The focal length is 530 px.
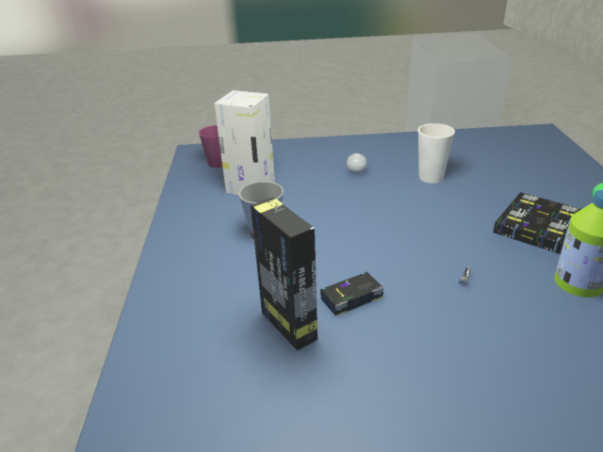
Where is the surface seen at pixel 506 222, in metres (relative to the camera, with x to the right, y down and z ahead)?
(0.350, -0.006, 0.906)

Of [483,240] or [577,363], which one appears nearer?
[577,363]

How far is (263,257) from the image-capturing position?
27.31 inches

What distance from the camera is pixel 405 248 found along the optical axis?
0.892m

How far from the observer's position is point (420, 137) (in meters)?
1.034

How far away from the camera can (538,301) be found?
2.525 feet

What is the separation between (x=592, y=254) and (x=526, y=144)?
535mm

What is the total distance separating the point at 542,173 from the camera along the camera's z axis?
1.090 metres

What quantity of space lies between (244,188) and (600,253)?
1.812 ft

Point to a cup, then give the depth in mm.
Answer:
[211,145], 1130 mm

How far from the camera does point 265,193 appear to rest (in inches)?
36.94

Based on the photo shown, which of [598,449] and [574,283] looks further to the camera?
[574,283]

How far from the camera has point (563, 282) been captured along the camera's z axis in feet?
2.572

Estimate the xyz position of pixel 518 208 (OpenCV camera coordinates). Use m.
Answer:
(0.385, -0.031, 0.942)

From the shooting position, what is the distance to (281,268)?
0.658 metres

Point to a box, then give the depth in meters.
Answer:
(245, 139), 0.985 meters

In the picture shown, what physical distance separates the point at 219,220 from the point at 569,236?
582 millimetres

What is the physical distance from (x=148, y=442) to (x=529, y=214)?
707 mm

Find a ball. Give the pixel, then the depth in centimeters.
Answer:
(356, 164), 109.1 centimeters

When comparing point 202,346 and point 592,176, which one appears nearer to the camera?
point 202,346
